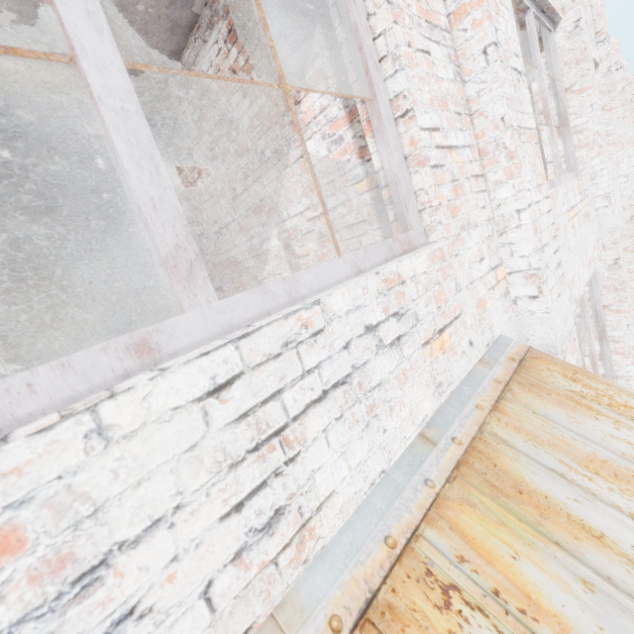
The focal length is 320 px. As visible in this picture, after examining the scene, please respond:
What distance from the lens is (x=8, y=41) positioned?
2.50 m

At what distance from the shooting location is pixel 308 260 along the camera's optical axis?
302 centimetres

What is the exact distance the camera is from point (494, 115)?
1893 mm

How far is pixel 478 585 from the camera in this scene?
0.90m

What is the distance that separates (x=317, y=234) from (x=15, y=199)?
17.5ft

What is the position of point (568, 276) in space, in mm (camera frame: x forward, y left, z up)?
(3377, -2675, 427)

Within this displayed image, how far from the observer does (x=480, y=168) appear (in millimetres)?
2027

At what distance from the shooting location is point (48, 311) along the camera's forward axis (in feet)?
27.8

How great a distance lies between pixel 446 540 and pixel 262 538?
58 cm

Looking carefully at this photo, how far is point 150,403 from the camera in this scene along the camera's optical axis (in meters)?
0.68

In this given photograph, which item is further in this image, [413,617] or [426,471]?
[426,471]

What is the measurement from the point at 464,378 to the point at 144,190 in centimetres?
158

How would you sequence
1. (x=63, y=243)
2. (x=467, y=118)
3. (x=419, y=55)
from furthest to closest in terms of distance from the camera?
(x=63, y=243)
(x=467, y=118)
(x=419, y=55)

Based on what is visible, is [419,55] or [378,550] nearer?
[378,550]

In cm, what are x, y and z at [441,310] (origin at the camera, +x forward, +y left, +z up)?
(154, -60, 3)

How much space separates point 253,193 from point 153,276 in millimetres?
2687

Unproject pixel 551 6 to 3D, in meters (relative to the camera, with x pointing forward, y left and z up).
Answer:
(4.14, -3.06, 4.06)

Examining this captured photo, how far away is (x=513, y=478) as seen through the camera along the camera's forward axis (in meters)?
1.18

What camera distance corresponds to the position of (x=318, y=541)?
94cm

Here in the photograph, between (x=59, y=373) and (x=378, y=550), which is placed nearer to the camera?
(x=59, y=373)

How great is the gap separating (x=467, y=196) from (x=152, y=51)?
3329 mm

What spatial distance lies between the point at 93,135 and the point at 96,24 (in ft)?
14.1

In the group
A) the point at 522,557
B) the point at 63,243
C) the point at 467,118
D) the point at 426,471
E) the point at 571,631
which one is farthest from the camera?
the point at 63,243
